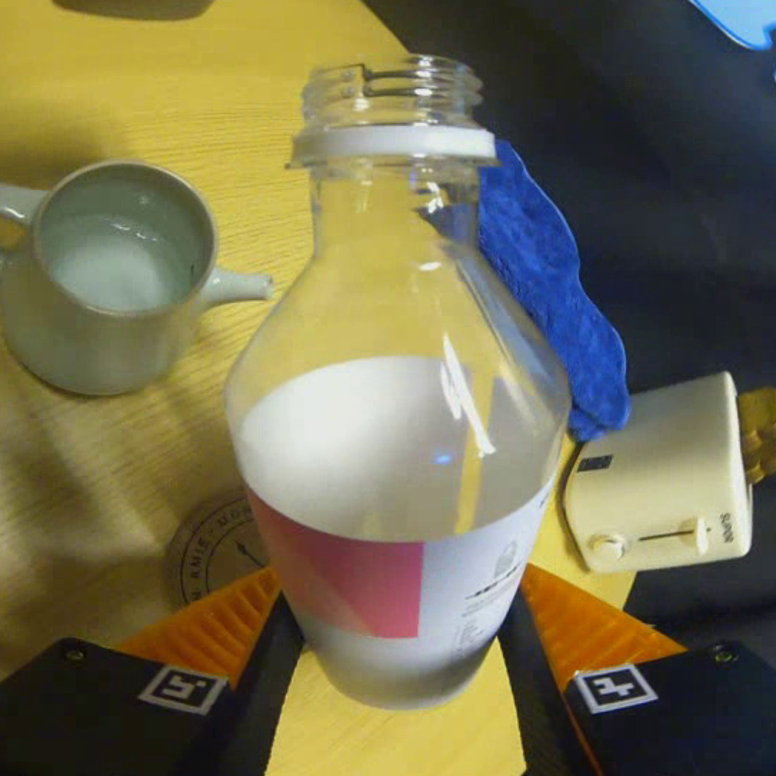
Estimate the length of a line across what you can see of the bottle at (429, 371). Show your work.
Physical size: about 5.8 cm
Endpoints: (230, 430), (544, 338)
Apparent size = sqrt((544 - 230)^2 + (430 - 338)^2) = 327 px
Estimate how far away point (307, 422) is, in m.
0.068
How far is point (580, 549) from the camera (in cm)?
32.3
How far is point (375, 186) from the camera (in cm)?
6.5
